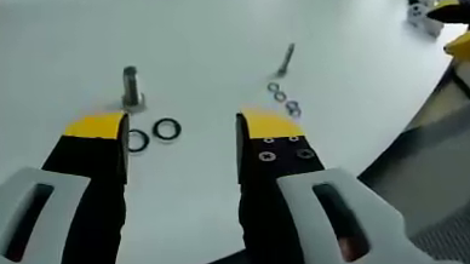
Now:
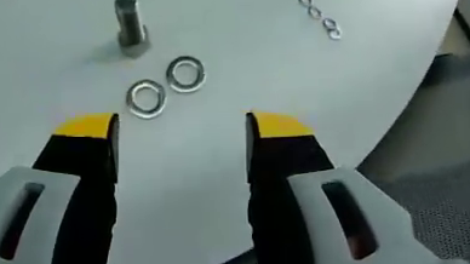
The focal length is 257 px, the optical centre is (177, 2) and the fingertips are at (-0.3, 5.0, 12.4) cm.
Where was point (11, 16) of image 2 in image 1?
[40, 70]
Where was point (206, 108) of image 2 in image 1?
[178, 155]
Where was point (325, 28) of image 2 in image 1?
[287, 109]
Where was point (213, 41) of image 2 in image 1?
[192, 111]
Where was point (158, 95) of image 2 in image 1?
[143, 141]
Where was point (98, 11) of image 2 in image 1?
[109, 79]
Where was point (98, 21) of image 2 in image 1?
[108, 85]
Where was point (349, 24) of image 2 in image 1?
[311, 106]
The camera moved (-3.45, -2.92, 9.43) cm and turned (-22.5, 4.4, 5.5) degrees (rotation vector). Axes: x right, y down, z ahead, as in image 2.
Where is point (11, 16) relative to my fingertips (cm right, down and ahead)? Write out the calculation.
Same point in image 1: (40, 70)
Lens distortion: too large to triangulate
Depth: about 26.1 cm
Right of the camera: about -20.0 cm
Down from the camera: about 1.6 cm
Offset = (right, down, depth) - fingertips = (-20.0, 1.6, 26.1) - (-0.3, 5.0, 12.4) = (-19.7, -3.4, 13.7) cm
If I closed now, would that point be between the fingertips? no
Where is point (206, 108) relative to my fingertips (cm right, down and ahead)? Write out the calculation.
Same point in image 1: (178, 155)
Lens distortion: too large to triangulate
Depth: about 21.1 cm
Right of the camera: about 2.5 cm
Down from the camera: about 9.2 cm
Offset = (right, down, depth) - fingertips = (2.5, 9.2, 21.1) - (-0.3, 5.0, 12.4) = (2.8, 4.2, 8.7) cm
If I closed now, would that point be between the fingertips? no
